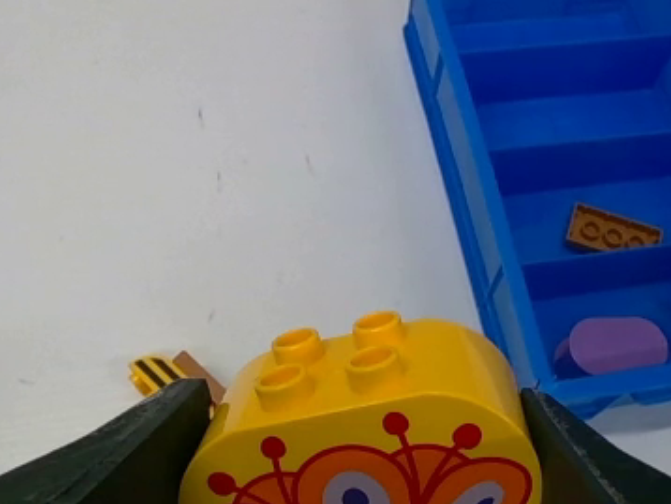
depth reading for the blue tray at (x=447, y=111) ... 498 mm
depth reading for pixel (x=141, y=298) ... 480 mm
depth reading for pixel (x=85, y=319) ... 472 mm
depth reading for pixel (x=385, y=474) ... 118 mm
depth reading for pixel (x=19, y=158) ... 530 mm
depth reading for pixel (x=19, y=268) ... 488 mm
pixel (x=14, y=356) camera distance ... 459 mm
